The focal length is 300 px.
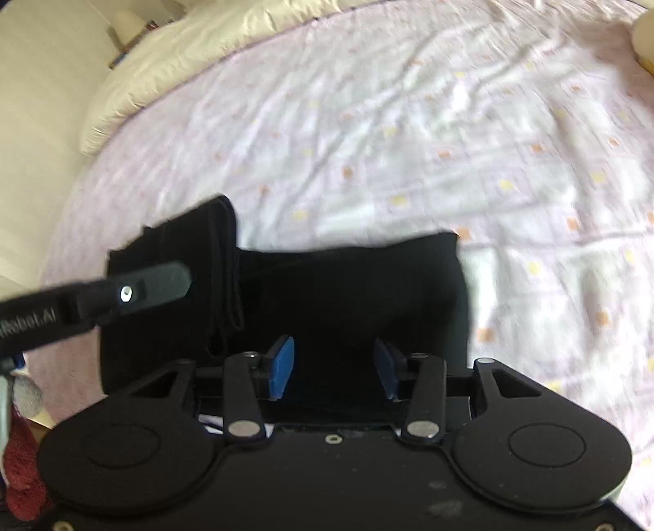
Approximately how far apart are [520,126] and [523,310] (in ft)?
0.58

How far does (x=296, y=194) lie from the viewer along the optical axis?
29.2cm

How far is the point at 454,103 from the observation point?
266 mm

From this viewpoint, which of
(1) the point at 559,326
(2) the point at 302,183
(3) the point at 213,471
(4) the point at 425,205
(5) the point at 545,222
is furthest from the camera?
(2) the point at 302,183

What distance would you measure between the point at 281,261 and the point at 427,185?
0.448 ft

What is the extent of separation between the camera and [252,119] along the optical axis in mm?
393

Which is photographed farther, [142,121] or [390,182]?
[142,121]

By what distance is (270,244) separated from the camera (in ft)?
0.91

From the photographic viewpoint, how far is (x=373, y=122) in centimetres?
29.6

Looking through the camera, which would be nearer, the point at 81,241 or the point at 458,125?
the point at 458,125

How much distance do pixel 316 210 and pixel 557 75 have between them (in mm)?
327

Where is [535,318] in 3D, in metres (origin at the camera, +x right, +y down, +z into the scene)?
(0.132, 0.032, 0.168)

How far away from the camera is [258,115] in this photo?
391mm

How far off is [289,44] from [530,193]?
563 millimetres

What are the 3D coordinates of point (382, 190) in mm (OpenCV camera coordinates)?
(41, -68, 255)

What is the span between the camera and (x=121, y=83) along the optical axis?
0.73 meters

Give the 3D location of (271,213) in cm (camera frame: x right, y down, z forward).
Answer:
(-6.3, -5.6, 29.4)

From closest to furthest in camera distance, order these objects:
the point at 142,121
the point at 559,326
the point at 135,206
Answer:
the point at 559,326
the point at 135,206
the point at 142,121

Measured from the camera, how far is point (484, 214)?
0.21 m

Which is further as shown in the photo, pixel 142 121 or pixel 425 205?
pixel 142 121

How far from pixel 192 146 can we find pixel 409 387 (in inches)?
19.77

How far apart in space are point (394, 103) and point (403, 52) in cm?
13.4

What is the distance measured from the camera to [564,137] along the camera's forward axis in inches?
7.96
